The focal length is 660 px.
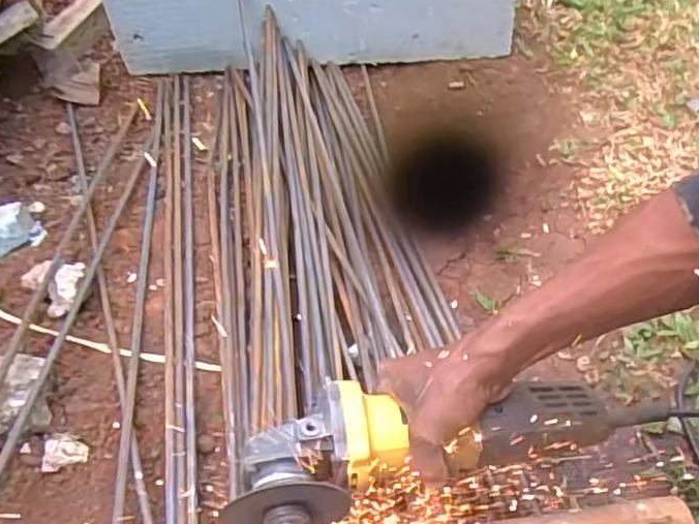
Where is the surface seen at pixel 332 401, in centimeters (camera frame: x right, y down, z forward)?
(-1.0, 9.5, 45.3)

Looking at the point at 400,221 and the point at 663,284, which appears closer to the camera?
the point at 663,284

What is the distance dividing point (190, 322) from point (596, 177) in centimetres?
52.2

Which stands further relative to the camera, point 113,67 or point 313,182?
point 113,67

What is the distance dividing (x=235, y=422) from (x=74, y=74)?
59.9cm

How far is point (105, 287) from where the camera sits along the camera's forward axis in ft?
2.37

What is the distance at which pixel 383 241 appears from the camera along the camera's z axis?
0.75m

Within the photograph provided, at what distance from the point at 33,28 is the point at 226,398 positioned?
62.0 cm

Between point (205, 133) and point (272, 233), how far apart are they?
359 mm

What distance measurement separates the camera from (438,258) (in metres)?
0.74

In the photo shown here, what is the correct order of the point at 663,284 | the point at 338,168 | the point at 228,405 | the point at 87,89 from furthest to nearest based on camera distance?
1. the point at 87,89
2. the point at 338,168
3. the point at 228,405
4. the point at 663,284

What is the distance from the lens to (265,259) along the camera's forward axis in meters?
0.61

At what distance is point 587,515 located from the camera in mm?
473

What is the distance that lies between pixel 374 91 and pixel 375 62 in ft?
0.18

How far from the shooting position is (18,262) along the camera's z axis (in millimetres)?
769

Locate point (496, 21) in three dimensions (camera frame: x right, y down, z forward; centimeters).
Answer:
(22.1, -35.8, 97.0)

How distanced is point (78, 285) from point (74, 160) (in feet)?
0.92

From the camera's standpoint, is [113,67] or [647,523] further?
[113,67]

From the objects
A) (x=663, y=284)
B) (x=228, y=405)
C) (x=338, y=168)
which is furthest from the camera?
(x=338, y=168)

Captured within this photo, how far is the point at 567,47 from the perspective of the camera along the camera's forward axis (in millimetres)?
1008

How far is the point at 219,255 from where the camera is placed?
0.74m

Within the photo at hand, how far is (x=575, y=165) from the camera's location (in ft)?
2.77

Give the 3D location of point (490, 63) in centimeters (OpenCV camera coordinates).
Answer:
(21.5, -30.0, 98.8)
